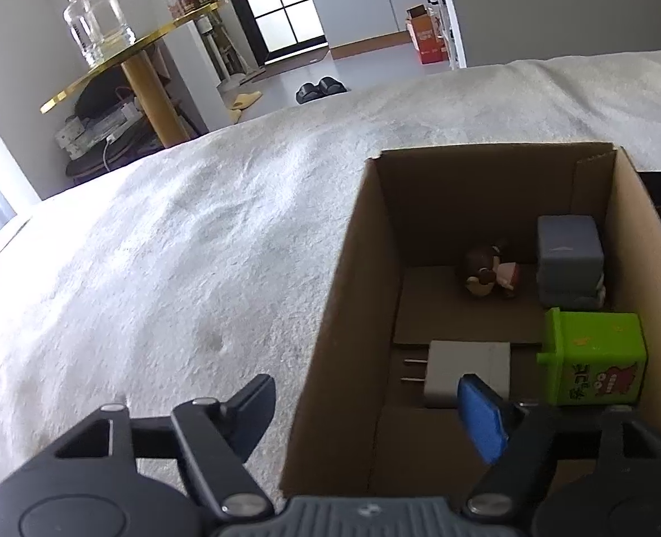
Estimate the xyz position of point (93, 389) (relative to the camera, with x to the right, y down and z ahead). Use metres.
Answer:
(-0.218, 0.107, 0.326)

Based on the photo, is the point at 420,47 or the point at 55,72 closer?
the point at 55,72

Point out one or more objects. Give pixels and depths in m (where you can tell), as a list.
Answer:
- open cardboard box [351, 267]: 0.181 m
- small brown figurine [492, 273]: 0.226 m
- grey block [569, 259]: 0.192 m
- white blanket [159, 267]: 0.429 m
- white charger plug [466, 366]
- green toy bin [596, 363]: 0.152 m

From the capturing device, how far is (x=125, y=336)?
36.2cm

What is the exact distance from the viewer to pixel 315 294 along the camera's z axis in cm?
31.0

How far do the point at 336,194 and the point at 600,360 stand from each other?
0.313 m

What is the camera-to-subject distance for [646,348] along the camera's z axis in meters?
0.147

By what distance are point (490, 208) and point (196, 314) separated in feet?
0.800

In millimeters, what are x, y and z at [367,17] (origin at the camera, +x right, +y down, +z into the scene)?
(193, -1531, 2219)

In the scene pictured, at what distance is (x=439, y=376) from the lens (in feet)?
0.654

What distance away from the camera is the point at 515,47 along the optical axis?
122.9 centimetres

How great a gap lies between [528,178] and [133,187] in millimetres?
658

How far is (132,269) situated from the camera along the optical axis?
458 mm

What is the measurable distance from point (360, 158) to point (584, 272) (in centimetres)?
31.6

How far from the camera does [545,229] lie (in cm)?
21.2

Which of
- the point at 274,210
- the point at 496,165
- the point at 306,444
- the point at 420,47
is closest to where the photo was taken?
the point at 306,444

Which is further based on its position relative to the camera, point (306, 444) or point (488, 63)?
point (488, 63)

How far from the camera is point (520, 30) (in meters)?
1.178
